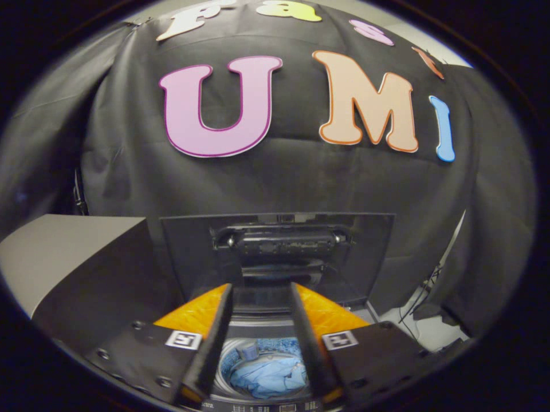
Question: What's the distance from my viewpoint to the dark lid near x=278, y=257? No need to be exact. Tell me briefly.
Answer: Approximately 0.25m.

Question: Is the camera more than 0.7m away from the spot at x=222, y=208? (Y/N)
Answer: N.

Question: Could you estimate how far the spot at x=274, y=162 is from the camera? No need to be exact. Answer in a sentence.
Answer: The spot at x=274, y=162 sits about 0.42m away.

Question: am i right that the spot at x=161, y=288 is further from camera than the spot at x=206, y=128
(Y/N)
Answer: N.

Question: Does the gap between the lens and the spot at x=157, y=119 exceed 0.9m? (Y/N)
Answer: N.

